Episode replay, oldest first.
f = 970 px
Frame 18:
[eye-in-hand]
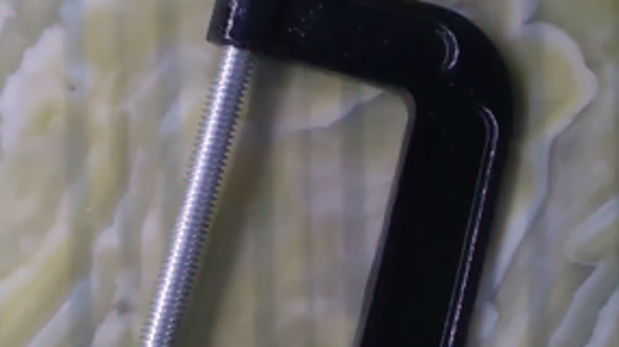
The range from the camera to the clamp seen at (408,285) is 415 millimetres.
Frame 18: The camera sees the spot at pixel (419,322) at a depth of 414 millimetres.
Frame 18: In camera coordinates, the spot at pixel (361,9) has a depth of 414 millimetres.
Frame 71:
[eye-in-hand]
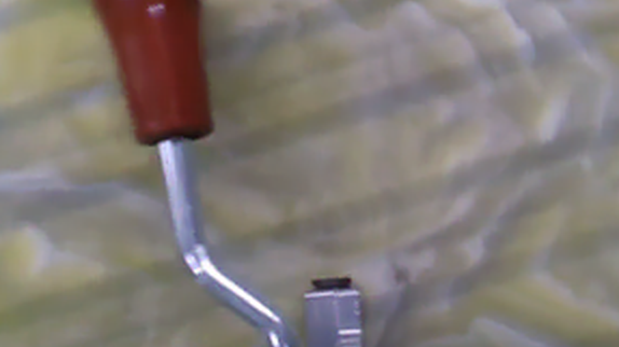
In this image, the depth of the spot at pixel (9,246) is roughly 409 millimetres.
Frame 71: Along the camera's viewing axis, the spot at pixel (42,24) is 411 millimetres out.
